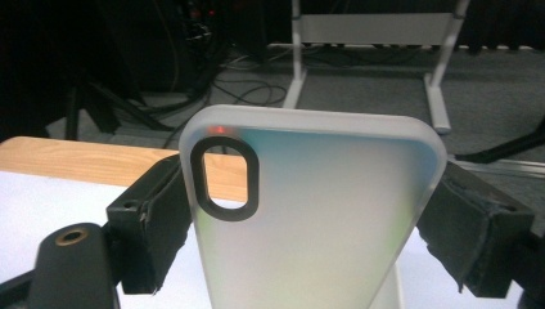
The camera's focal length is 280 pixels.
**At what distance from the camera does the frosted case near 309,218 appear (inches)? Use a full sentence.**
The frosted case near 309,218 is at a depth of 3.1 in.

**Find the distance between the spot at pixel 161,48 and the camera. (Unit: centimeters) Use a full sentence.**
The spot at pixel 161,48 has a depth from the camera of 138.1 cm.

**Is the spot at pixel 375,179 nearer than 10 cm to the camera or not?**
yes

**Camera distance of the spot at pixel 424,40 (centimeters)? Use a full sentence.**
From where the picture was taken, the spot at pixel 424,40 is about 139.5 cm away.

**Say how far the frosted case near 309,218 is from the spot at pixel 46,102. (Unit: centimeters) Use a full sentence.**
The 3D distance between the frosted case near 309,218 and the spot at pixel 46,102 comes to 160.2 cm.

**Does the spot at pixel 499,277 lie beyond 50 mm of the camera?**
yes

